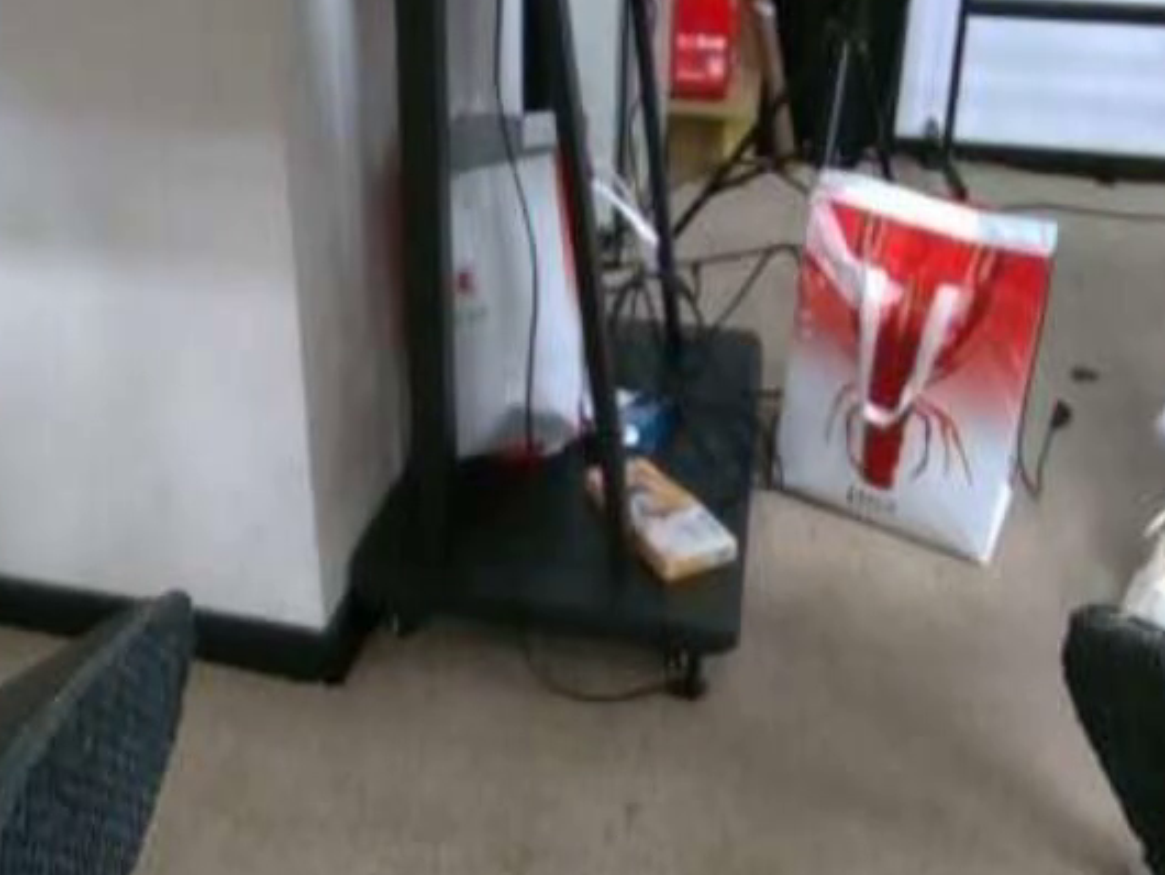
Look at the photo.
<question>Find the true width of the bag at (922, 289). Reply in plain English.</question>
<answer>Somewhere near 0.28 metres.</answer>
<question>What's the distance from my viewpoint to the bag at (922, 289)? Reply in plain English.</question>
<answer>Looks like 1.25 metres.</answer>
